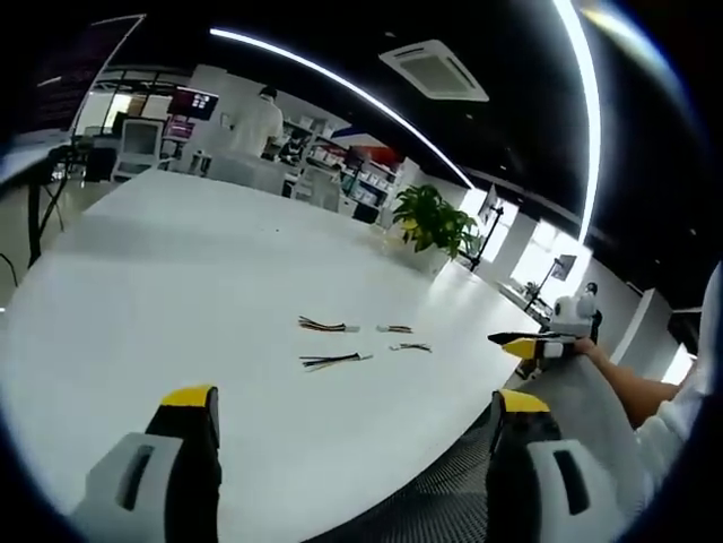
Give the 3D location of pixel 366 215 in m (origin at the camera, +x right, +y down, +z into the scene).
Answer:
(0.218, -1.695, 5.987)

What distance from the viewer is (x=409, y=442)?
198mm

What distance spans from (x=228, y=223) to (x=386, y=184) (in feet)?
19.974

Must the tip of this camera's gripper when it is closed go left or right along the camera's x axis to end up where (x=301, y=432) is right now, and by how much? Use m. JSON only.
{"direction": "left", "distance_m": 0.045}

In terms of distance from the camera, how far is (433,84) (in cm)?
201.6

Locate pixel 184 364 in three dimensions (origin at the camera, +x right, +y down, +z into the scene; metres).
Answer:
(-0.155, 0.074, 0.163)

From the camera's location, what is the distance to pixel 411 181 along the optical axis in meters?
6.295

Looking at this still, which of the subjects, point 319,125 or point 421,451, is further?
point 319,125

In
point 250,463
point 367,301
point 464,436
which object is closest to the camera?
point 250,463

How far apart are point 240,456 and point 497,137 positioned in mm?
4252

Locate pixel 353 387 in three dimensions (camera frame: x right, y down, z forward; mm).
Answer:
(-6, 115, 243)

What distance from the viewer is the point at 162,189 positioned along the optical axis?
1.635ft

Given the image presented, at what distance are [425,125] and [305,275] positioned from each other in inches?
185.77

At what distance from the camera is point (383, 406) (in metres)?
0.234

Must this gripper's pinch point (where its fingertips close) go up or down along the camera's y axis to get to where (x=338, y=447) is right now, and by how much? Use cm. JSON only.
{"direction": "down", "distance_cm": 9.0}

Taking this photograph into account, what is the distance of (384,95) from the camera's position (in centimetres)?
325.6

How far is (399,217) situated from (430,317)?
600mm

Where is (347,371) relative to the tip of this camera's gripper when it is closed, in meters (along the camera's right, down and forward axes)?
(-0.010, 0.053, 0.139)

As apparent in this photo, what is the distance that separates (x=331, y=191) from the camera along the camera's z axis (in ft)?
8.916

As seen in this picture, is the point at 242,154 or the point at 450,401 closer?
the point at 450,401

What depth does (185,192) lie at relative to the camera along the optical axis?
1.837 feet

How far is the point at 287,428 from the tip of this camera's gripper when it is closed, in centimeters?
9.8

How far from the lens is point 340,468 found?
5.83 inches

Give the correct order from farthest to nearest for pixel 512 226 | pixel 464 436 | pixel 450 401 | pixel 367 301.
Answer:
pixel 512 226 > pixel 367 301 > pixel 450 401 > pixel 464 436

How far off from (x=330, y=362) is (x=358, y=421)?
81mm

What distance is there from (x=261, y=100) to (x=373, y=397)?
2.639 meters

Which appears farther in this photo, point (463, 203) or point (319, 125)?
point (463, 203)
